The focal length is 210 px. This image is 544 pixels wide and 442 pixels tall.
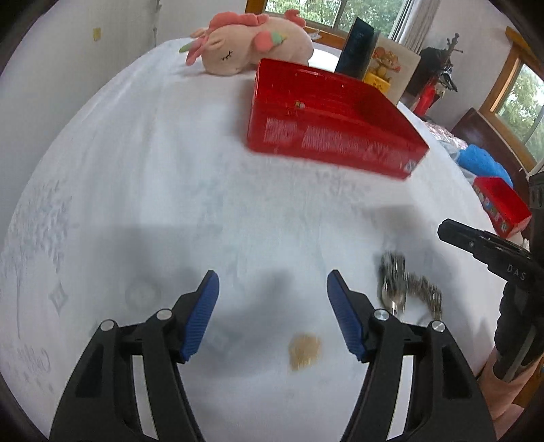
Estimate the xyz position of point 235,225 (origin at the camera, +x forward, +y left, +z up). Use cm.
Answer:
(17.9, 3.2, -0.2)

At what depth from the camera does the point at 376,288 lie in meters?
0.170

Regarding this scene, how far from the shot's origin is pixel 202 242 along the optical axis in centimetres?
16.5

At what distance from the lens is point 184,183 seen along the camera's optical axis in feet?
0.637

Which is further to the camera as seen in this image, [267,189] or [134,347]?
[267,189]

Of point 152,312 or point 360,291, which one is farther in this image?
point 360,291

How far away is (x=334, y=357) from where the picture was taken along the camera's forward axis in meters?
0.132

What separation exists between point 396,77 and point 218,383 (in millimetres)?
649

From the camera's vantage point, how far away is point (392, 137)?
208mm

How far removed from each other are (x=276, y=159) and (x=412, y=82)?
250.2 cm

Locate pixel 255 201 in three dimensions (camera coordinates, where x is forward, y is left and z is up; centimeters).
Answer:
(19.7, 1.7, 2.1)

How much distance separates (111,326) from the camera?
5.8 cm

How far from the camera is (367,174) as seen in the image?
256mm

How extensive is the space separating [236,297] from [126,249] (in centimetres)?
10.5

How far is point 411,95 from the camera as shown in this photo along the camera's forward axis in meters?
1.683

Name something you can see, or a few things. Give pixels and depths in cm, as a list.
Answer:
- white cloth (136, 170): 19.4 cm

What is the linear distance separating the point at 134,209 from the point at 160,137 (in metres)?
0.117

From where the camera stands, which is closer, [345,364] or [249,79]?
[345,364]
